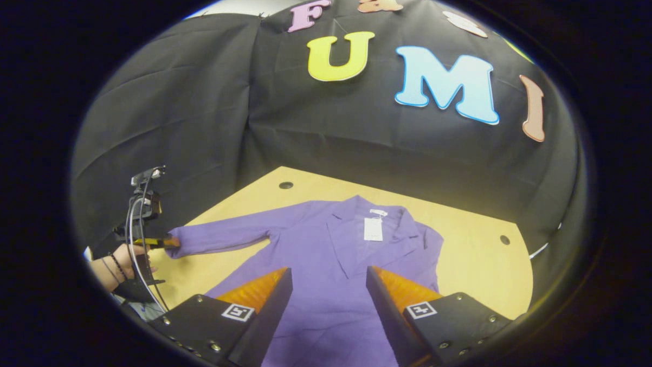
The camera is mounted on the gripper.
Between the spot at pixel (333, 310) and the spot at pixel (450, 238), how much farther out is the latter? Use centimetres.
approximately 17.4 centimetres
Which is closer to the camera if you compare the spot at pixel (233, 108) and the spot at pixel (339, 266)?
the spot at pixel (339, 266)
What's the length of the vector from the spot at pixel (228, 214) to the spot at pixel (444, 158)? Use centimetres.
approximately 71.4 centimetres
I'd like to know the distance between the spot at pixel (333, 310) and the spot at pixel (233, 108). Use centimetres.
approximately 101.8 centimetres
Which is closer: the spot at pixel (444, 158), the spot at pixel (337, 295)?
the spot at pixel (337, 295)
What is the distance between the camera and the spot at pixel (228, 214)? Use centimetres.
approximately 45.0 centimetres
